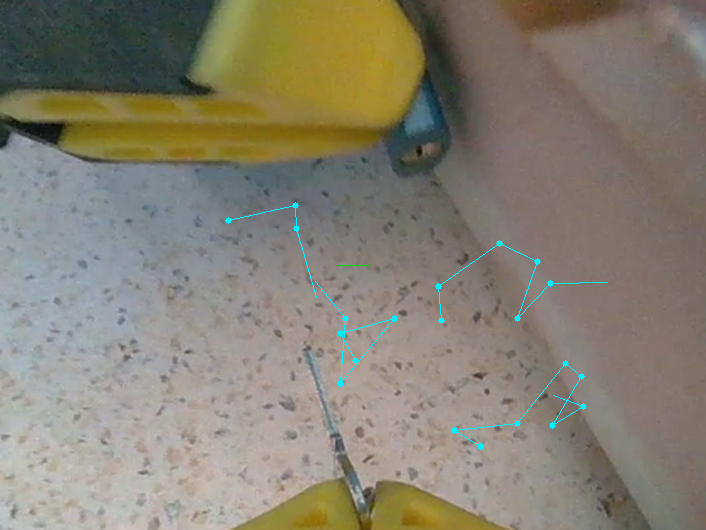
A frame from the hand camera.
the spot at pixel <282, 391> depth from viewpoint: 170 mm.
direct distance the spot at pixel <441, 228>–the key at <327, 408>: 58 mm.
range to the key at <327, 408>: 162 mm.
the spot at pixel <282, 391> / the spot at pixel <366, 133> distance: 75 mm.
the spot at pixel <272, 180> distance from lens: 207 mm.
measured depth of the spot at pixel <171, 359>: 184 mm.
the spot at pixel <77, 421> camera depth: 183 mm.
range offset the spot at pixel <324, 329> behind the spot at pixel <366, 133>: 47 mm.
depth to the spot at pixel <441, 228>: 181 mm.
